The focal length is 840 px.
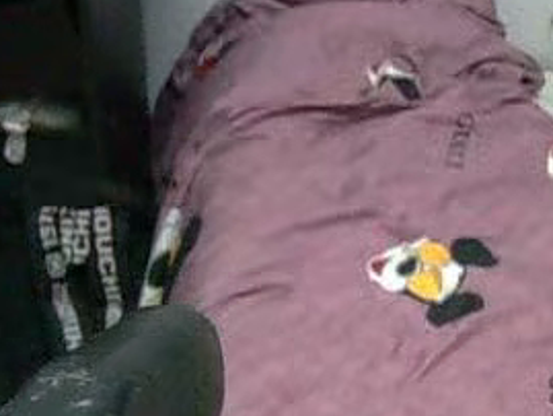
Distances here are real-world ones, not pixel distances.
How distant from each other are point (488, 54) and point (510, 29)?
0.211 m

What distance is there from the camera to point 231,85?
112.3 cm

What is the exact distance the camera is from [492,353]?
0.677 metres

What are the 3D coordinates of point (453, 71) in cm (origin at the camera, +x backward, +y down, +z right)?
(-118.9, -19.4, 25.1)

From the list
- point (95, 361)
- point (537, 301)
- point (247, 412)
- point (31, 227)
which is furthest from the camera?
point (31, 227)

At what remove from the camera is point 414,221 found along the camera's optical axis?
867 mm

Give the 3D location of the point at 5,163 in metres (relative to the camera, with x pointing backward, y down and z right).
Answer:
(-1.107, -0.049, -0.324)

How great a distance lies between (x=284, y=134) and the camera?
1.019 m

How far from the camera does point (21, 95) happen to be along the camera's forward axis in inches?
42.20

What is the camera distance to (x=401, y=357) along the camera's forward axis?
67.9cm

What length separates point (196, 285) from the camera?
80.2 cm

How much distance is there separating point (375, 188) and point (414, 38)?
38.4cm

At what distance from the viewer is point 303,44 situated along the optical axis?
3.883 ft

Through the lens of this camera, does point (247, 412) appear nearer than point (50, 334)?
Yes

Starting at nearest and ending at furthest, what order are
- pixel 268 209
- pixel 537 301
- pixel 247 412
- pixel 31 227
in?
pixel 247 412, pixel 537 301, pixel 268 209, pixel 31 227

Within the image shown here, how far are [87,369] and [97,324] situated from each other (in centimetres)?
106.4

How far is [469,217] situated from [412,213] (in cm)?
6.2

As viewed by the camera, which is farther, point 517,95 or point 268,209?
point 517,95

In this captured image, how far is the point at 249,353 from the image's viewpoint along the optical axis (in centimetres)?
69.1

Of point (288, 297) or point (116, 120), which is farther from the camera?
point (116, 120)

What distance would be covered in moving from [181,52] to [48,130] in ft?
1.221

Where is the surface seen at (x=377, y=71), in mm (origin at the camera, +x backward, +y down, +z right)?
(-1156, -184, 138)

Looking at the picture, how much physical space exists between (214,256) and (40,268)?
36.4 centimetres
